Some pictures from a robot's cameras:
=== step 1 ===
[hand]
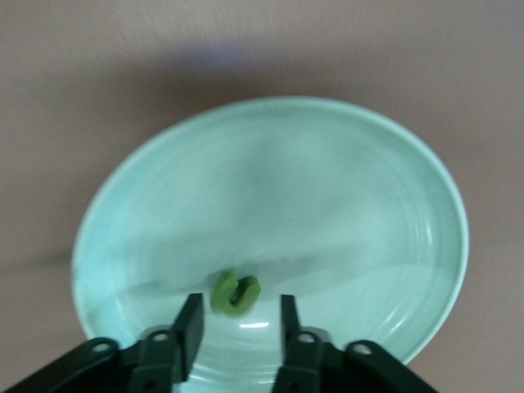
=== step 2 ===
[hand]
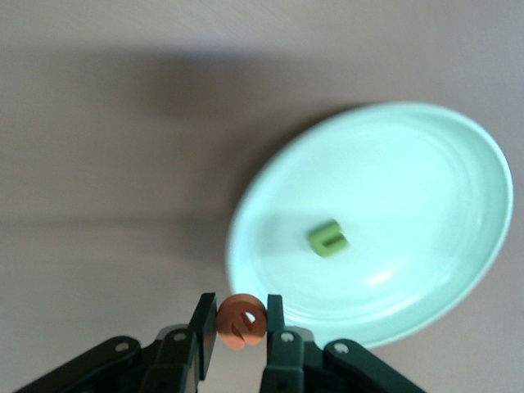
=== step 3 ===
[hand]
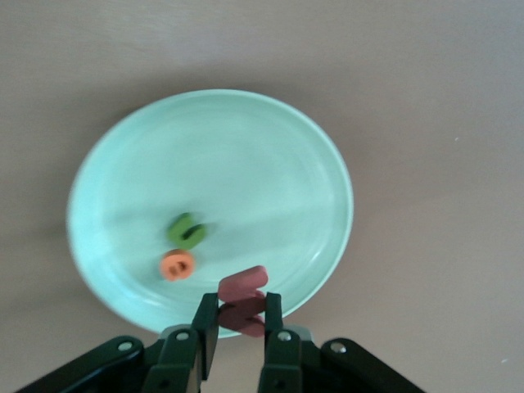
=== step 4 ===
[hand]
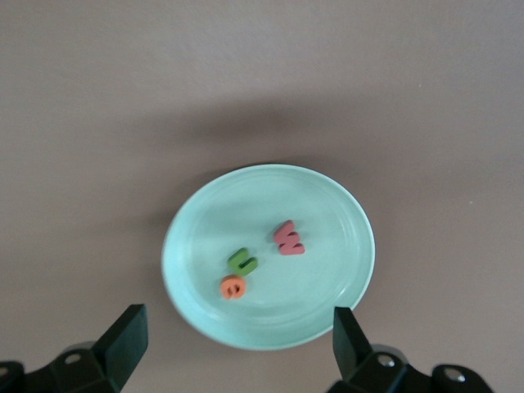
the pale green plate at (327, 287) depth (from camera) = 324 mm
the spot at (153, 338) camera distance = 346 mm
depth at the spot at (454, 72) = 273 mm
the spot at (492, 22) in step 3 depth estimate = 236 mm
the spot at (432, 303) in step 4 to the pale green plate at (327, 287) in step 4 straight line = 131 mm
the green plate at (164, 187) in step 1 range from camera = 147 mm
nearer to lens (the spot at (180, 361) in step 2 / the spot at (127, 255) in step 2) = The spot at (180, 361) in step 2
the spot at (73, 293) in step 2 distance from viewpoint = 225 mm
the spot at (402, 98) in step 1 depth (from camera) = 151 mm
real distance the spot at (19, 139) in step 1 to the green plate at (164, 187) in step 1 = 67 mm
